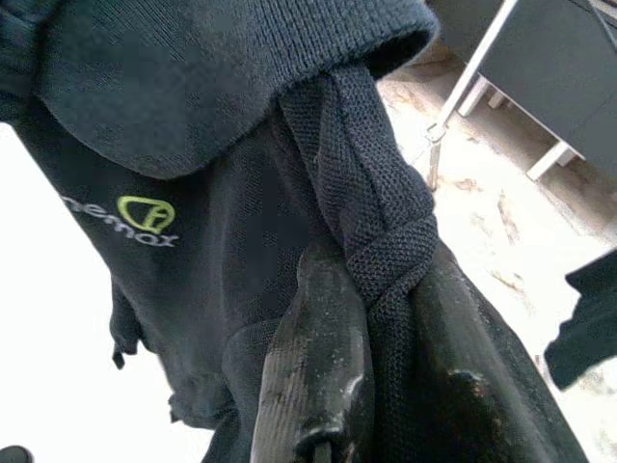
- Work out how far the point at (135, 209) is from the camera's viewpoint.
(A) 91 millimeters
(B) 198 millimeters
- B
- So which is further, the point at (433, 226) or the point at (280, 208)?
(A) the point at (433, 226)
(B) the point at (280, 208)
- B
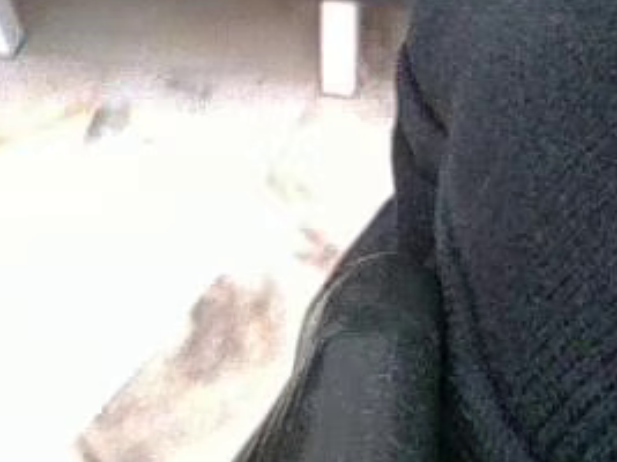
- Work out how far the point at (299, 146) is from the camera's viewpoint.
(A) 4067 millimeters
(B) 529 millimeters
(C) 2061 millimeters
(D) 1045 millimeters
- D
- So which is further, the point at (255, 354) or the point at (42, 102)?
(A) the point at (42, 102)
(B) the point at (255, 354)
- A
